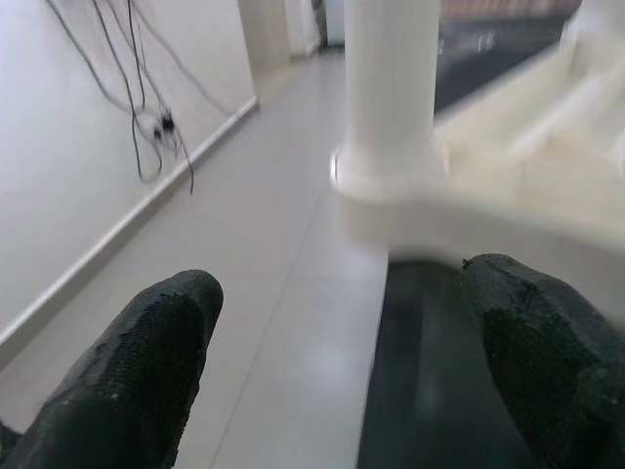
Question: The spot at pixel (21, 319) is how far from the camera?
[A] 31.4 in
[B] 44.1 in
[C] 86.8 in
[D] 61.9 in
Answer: B

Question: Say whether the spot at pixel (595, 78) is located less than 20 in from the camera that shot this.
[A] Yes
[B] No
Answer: A

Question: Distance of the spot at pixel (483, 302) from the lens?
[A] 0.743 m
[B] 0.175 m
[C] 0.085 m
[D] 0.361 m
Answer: C

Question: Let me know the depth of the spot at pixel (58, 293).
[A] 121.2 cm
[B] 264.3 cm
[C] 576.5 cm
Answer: A

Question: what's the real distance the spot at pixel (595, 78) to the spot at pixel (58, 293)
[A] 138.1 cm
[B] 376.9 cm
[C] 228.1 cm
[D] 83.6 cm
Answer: A

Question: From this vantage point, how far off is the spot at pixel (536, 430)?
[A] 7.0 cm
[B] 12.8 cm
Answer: A

